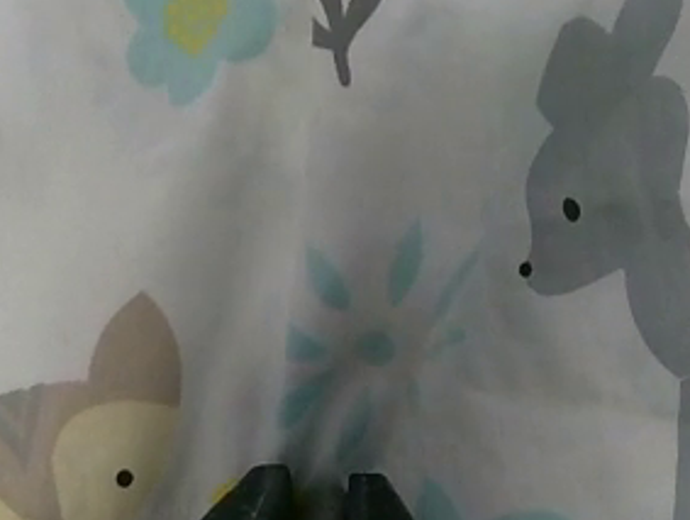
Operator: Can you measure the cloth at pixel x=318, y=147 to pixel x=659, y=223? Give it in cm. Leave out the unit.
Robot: 5.4
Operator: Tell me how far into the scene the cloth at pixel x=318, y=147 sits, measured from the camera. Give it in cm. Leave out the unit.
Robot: 14.6
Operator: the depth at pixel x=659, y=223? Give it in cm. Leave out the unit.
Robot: 14.8
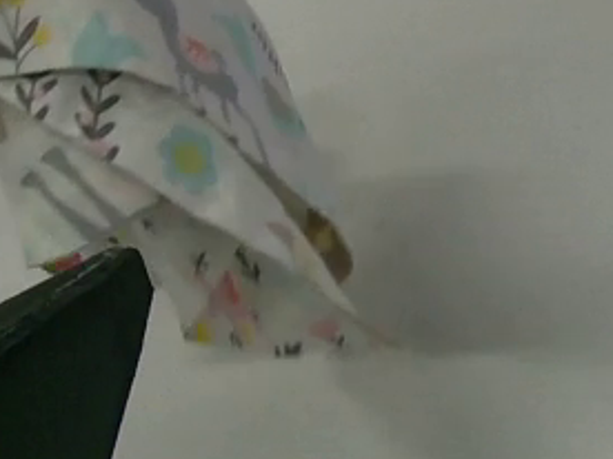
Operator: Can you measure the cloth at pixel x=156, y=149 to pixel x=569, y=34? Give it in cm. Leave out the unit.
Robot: 37.5
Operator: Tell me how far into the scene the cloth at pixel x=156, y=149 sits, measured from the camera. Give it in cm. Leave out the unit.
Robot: 32.0
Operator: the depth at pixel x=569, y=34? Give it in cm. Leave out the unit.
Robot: 59.0
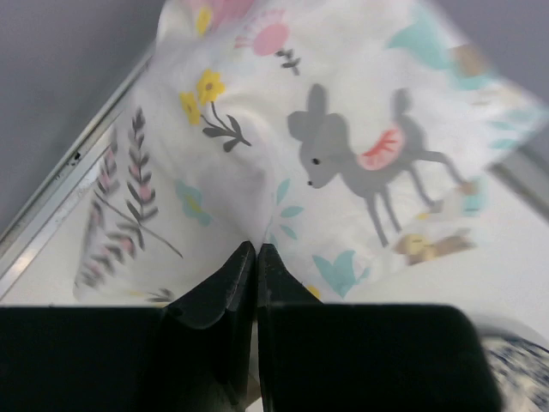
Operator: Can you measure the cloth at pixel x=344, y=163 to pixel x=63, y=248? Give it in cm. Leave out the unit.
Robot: 19.2
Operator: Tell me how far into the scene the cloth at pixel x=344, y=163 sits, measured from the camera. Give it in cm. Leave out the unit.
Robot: 19.9
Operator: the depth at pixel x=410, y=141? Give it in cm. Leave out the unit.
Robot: 20.0
